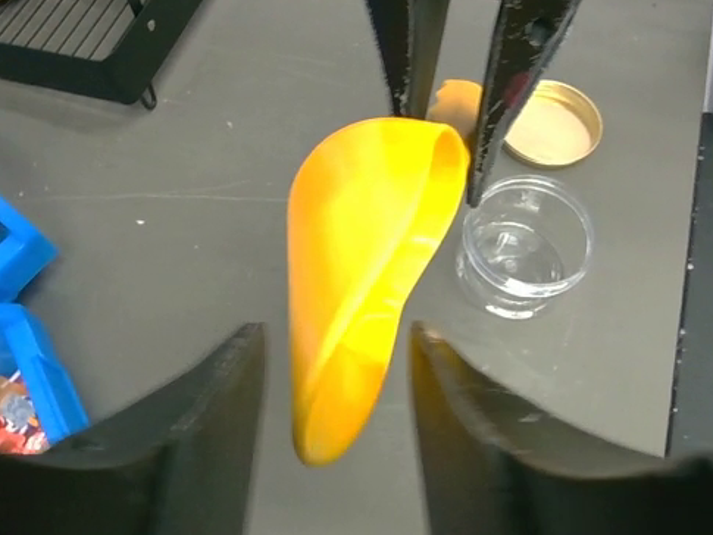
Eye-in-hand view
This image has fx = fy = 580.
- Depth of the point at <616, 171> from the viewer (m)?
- 0.465 m
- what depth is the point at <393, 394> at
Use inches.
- 15.2 in
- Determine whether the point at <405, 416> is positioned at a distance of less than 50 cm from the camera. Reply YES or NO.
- YES
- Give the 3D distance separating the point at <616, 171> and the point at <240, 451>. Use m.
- 0.441 m
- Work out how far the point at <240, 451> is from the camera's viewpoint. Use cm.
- 10.6 cm
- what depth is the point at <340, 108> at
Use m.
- 0.491 m
